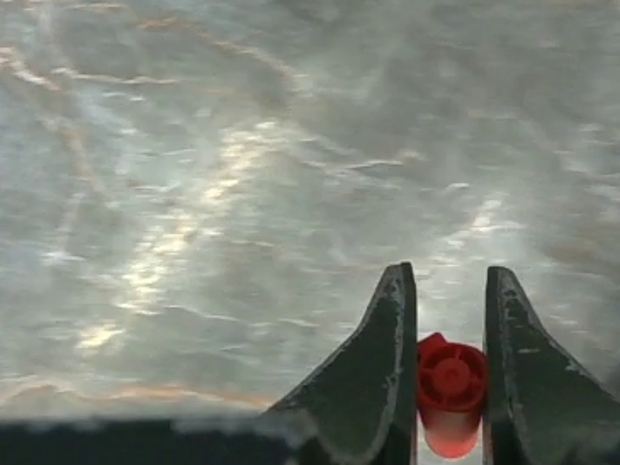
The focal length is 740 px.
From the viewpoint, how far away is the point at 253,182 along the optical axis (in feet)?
0.703

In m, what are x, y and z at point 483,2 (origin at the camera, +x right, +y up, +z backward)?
(0.049, 0.066, -0.202)

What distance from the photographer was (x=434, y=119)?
0.712ft

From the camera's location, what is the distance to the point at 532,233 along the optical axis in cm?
24.7

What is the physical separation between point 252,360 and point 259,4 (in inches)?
4.42

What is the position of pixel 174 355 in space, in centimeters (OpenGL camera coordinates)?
(-3.9, -3.7, -23.7)

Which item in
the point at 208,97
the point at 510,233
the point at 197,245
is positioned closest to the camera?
the point at 208,97

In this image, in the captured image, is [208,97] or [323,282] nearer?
[208,97]

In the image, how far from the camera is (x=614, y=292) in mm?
270

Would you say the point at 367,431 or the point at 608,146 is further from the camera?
the point at 608,146

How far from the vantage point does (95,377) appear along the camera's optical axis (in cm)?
23.4

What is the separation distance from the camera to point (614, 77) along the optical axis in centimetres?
22.3

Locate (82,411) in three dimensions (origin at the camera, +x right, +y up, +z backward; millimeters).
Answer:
(-65, -53, -239)

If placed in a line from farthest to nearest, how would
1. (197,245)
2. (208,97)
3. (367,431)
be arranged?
1. (197,245)
2. (208,97)
3. (367,431)

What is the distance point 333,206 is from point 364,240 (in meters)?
0.016

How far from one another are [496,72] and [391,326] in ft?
0.422

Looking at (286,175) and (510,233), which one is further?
(510,233)

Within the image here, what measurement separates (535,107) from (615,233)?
0.067 meters

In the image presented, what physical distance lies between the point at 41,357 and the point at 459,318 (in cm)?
15.1

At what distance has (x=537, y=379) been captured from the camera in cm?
8.7

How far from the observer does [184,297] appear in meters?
0.228

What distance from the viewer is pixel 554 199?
0.792ft

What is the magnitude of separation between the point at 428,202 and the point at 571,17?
2.85 inches
